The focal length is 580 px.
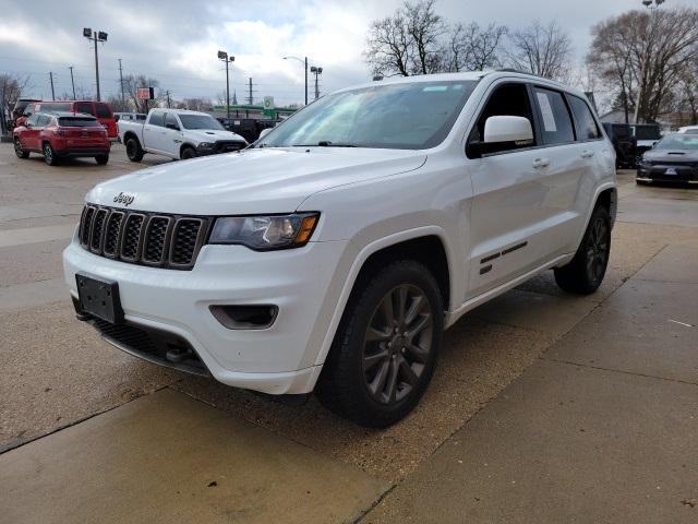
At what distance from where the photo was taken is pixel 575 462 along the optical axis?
2.64 m

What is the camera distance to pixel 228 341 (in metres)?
2.38

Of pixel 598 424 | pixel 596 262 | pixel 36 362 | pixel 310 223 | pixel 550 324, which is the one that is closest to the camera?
pixel 310 223

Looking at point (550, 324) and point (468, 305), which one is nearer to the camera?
point (468, 305)

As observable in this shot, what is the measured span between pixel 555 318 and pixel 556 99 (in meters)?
1.75

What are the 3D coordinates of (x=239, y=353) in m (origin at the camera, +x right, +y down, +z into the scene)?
(-0.45, 0.37, 2.39)

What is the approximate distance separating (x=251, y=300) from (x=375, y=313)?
27.1 inches

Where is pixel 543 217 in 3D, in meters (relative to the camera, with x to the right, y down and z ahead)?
(1.38, -0.31, 4.13)

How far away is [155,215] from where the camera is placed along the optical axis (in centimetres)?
259

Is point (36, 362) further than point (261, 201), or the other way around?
point (36, 362)

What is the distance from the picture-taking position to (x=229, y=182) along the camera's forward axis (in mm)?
2635

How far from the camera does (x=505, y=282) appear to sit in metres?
3.79

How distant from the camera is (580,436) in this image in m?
2.87

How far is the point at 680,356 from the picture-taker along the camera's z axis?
3.87 meters

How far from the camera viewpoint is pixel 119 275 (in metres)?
2.64

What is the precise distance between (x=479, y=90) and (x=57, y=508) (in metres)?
3.10

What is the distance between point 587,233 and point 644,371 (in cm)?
169

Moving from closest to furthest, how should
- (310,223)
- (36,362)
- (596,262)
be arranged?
(310,223)
(36,362)
(596,262)

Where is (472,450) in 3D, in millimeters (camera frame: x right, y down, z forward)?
(584, 887, 2752)

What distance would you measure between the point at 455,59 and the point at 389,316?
154ft

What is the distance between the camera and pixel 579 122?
197 inches

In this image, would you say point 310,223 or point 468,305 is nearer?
point 310,223

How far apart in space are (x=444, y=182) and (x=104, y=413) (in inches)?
85.8
